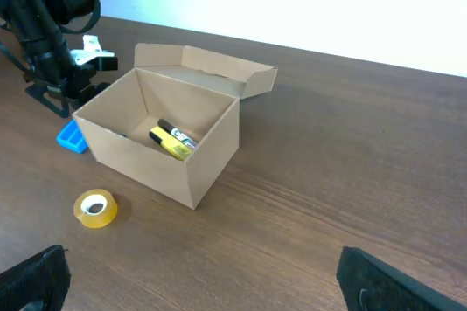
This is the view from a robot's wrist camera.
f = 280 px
the yellow highlighter at (170, 143) offset left or right of the fingertips:
left by 6.0 cm
the yellow tape roll at (98, 196) from gripper fingertips:
34.7 cm
the yellow highlighter at (170, 143) forward separation from the jaw tips along the gripper's pointing direction:
35.8 cm
